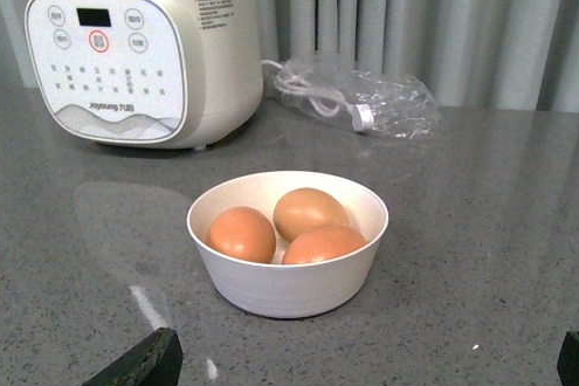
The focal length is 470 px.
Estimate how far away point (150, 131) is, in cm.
44.8
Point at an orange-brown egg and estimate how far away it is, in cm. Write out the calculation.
Pixel: (303, 208)
Edges: (274, 221), (338, 201)
Apparent span = sqrt((338 - 274)^2 + (221 - 201)^2) = 67 px
Physical span ≈ 4.4 cm
Depth = focal length * physical span / apparent span = 470 * 4.4 / 67 = 30.9 cm
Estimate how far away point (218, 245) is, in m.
0.27
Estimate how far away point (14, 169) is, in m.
0.46
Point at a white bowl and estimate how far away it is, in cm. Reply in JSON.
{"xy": [274, 290], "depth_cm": 24.6}
